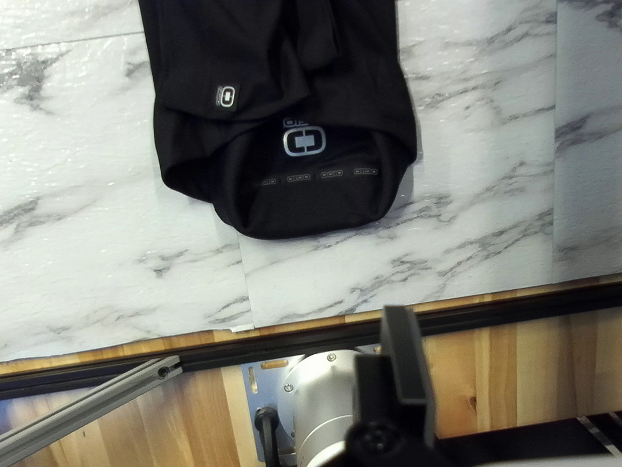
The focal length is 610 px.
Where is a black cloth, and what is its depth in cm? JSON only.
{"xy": [281, 118], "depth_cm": 51.5}
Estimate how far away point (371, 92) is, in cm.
50.4
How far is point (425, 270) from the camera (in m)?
0.605
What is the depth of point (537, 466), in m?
0.077
